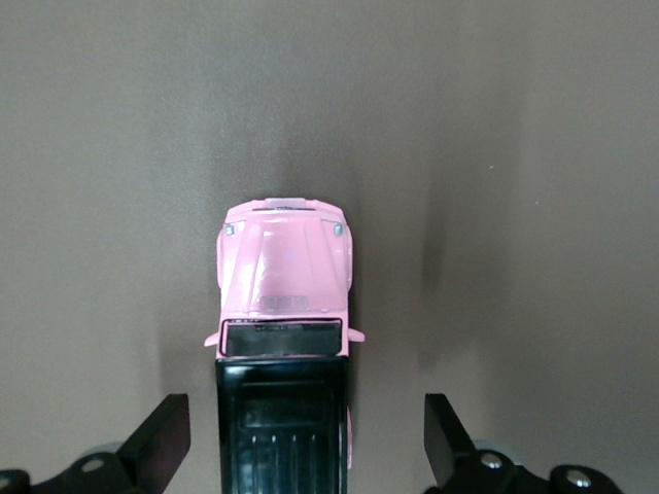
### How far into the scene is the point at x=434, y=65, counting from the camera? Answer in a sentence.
It's 15.9 cm away.

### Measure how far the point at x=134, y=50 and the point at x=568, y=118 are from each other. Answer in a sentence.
It comes to 17.7 cm.

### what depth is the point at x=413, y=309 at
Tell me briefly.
17.2 cm.

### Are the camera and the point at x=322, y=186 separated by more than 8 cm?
yes

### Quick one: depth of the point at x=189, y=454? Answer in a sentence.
It's about 17.4 cm away.

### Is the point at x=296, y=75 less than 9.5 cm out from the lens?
no

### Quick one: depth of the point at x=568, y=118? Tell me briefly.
Estimated at 16.6 cm.

